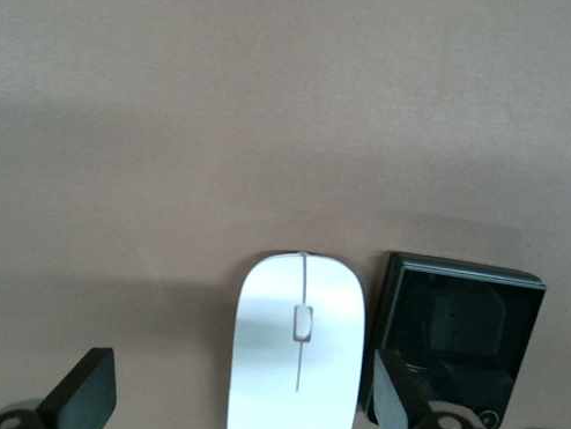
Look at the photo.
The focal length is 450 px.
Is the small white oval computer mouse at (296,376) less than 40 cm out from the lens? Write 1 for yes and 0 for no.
1
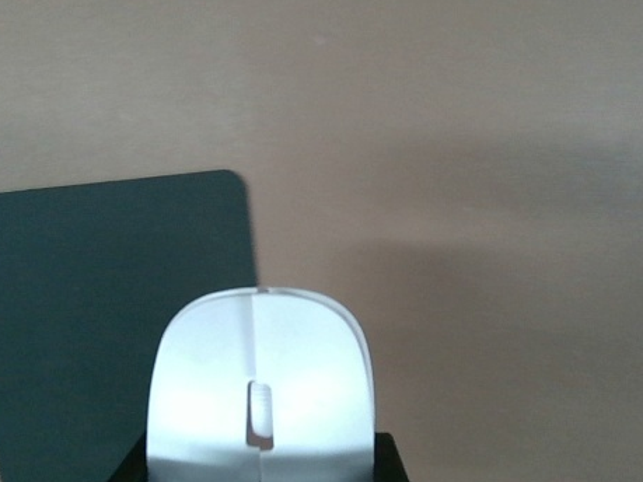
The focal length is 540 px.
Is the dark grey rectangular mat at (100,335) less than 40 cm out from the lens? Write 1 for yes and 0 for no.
1
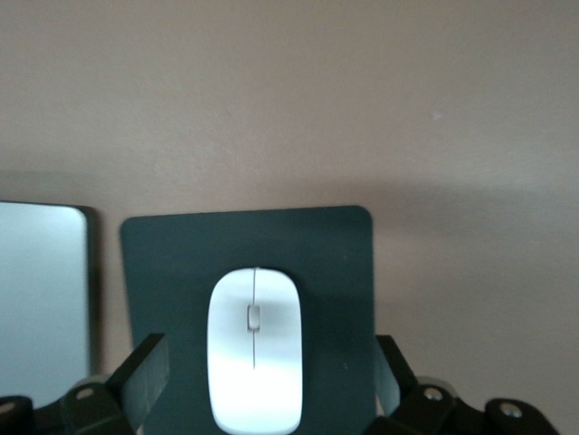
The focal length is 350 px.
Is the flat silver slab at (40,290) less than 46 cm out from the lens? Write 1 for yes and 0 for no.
1
